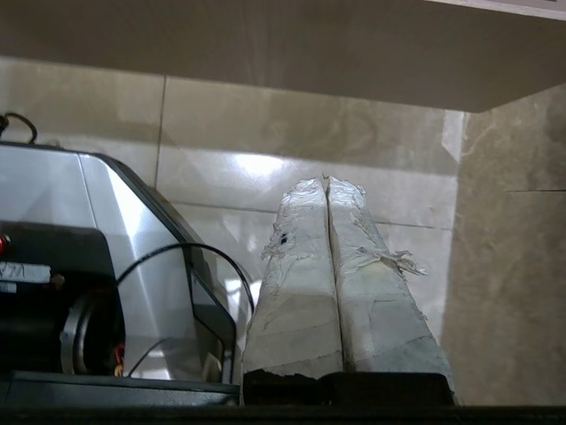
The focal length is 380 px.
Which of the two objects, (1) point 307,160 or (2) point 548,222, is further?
(1) point 307,160

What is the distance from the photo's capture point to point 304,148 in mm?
625

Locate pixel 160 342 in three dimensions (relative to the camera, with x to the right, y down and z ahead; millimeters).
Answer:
(-151, 160, 468)

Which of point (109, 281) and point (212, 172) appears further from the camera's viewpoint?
point (212, 172)

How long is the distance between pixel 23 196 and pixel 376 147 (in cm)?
49.8

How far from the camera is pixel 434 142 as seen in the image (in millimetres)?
634

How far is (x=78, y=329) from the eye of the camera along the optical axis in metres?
0.454

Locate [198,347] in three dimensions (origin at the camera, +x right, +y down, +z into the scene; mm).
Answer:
(-108, 174, 486)

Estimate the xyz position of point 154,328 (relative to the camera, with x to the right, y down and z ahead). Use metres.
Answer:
(-0.157, 0.142, 0.464)

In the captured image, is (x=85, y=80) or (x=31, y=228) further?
(x=85, y=80)

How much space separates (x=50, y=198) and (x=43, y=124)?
263 millimetres

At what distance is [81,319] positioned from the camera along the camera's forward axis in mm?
455

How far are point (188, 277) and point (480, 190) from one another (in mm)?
457

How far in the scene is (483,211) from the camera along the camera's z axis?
1.888 feet

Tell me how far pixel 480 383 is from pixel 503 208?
0.864ft

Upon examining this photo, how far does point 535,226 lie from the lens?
465mm

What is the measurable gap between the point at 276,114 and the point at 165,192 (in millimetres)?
223

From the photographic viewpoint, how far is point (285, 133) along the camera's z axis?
0.621m

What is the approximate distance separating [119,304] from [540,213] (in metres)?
0.531

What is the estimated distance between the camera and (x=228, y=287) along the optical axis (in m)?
0.649

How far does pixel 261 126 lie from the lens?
0.618 meters
